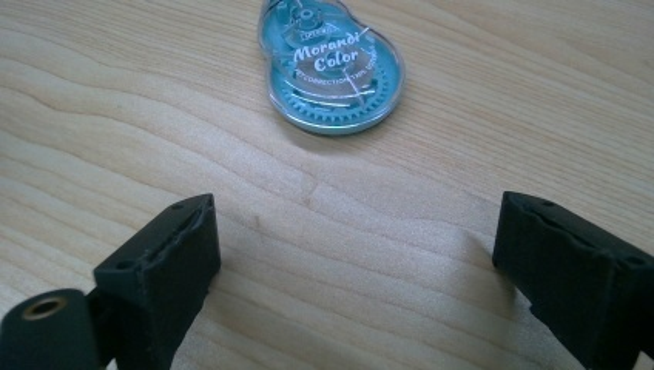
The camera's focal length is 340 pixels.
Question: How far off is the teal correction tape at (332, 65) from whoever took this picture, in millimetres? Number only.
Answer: 121

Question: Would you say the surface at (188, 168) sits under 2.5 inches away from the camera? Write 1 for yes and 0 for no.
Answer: 0

